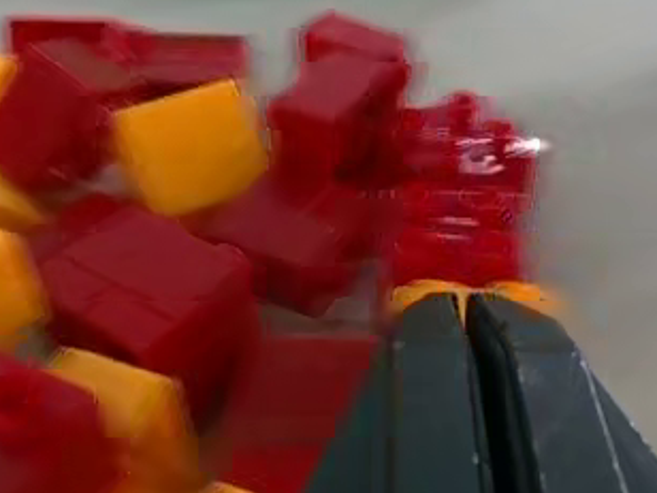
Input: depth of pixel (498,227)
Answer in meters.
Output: Looks like 0.184 m.
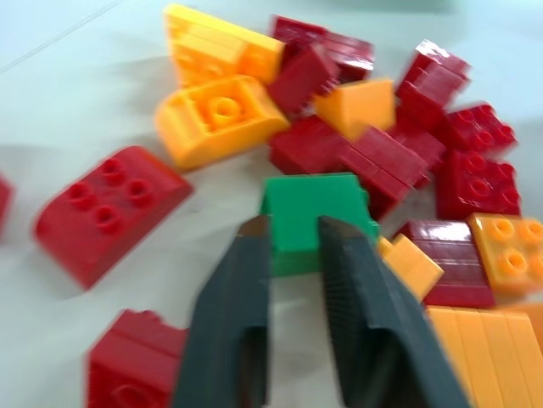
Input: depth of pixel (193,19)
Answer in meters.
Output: Looks like 0.163 m.
